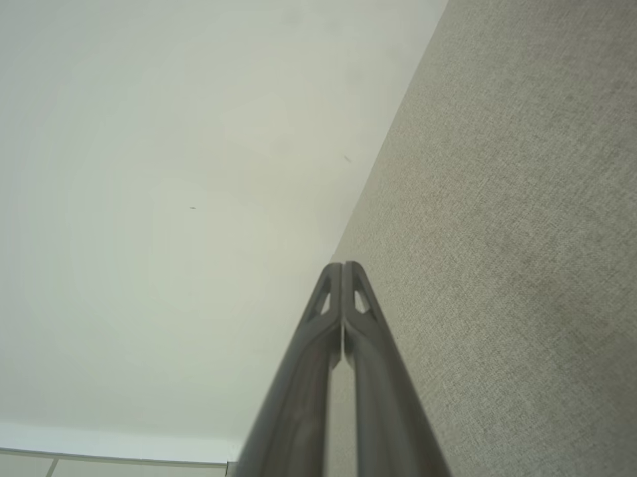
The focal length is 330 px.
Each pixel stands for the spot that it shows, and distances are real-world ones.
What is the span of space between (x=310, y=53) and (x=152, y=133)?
27.0 centimetres

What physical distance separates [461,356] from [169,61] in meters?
0.53

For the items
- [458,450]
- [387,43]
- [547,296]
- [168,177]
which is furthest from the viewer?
[168,177]

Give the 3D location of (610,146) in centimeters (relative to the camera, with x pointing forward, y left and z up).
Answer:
(13.9, -13.6, 4.4)

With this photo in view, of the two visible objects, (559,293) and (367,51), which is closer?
(559,293)

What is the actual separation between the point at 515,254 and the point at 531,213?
0.02 metres

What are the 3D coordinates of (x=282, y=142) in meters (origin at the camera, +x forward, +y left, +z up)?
(0.568, 0.059, 0.161)

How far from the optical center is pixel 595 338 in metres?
0.12

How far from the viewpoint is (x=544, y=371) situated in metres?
0.14

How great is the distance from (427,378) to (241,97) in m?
0.49

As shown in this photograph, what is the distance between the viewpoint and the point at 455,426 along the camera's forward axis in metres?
0.18

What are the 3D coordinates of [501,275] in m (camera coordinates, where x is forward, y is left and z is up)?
(0.179, -0.107, -0.021)

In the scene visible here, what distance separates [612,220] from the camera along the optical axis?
0.13m

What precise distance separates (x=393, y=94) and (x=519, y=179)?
15.87 inches

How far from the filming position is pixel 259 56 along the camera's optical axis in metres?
0.51

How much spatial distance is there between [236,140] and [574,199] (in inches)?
20.08

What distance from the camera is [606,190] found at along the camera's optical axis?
135 mm

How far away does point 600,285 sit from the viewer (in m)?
0.13

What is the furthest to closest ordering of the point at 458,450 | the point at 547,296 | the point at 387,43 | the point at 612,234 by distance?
the point at 387,43 → the point at 458,450 → the point at 547,296 → the point at 612,234

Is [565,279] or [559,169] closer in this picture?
[565,279]

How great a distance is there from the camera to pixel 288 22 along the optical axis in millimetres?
495

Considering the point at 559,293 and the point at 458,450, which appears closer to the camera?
the point at 559,293

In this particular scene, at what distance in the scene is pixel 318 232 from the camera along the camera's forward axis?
64.5 cm
